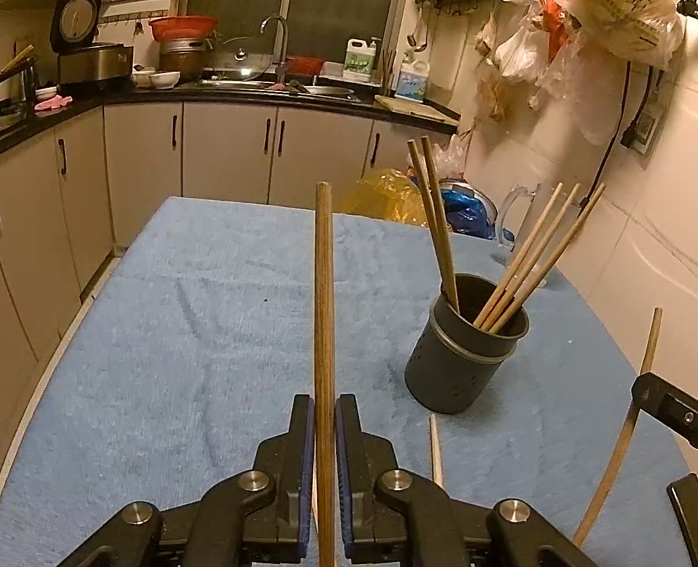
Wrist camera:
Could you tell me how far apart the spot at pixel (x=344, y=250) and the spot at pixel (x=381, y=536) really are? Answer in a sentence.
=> The segment joining the spot at pixel (x=344, y=250) and the spot at pixel (x=381, y=536) has a length of 46.2 cm.
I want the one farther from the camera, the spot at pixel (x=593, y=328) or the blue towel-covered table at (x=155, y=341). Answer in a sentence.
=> Of the spot at pixel (x=593, y=328) and the blue towel-covered table at (x=155, y=341), the one sitting further away is the spot at pixel (x=593, y=328).
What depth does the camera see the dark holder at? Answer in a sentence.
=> By my estimate, the dark holder is 27.8 cm from the camera.
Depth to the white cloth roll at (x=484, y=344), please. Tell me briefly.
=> This photo doesn't show any white cloth roll.
